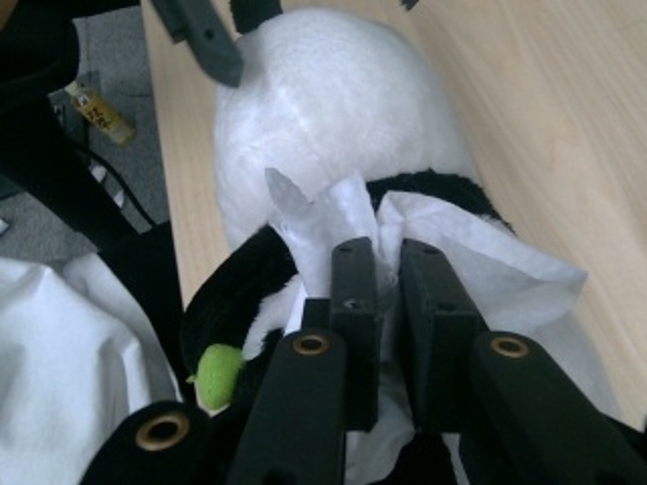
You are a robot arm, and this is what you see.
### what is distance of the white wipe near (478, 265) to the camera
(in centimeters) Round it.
around 11 centimeters

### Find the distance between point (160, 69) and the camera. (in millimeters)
around 353 millimeters

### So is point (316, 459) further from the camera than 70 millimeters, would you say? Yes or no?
no

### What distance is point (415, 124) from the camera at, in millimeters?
around 160 millimeters

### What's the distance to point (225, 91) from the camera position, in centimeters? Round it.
around 16 centimeters

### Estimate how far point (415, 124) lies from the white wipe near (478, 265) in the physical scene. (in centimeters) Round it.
around 7 centimeters

